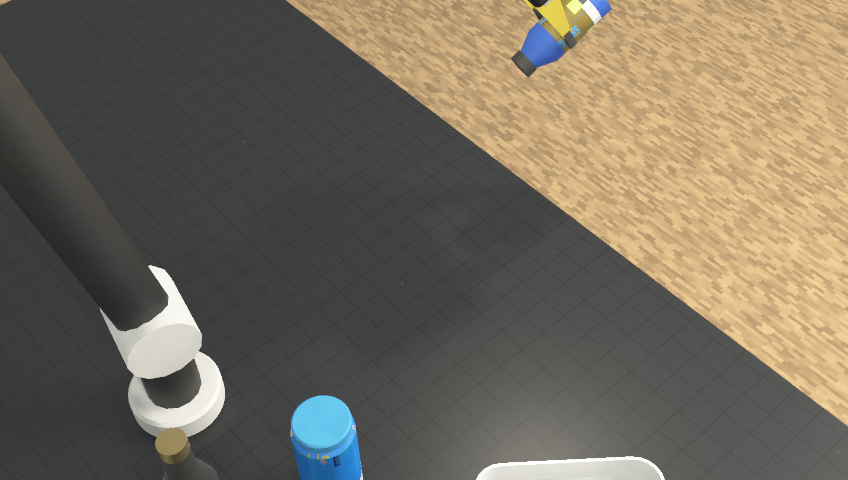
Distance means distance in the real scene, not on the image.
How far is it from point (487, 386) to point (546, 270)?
20.1 cm

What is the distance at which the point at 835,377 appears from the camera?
231.1cm

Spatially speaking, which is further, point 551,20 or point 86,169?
point 86,169

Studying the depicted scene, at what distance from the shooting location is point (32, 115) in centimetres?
91.1

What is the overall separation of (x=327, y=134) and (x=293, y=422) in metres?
0.604

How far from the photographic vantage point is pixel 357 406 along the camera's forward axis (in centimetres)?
130.9

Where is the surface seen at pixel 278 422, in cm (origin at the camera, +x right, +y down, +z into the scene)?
(-17.7, 22.2, 129.8)

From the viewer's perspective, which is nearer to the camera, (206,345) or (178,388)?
(178,388)

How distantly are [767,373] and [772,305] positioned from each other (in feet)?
3.851

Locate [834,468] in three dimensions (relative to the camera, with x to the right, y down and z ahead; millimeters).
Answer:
(476, 265, 1239)

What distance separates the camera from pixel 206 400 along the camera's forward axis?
50.38 inches

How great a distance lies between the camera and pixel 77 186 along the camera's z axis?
98.3 cm

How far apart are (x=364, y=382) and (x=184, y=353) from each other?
0.245 metres

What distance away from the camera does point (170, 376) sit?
122.6 cm

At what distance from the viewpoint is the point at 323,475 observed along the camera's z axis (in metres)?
1.149

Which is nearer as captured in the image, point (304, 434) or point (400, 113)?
point (304, 434)

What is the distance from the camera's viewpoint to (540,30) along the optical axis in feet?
3.941
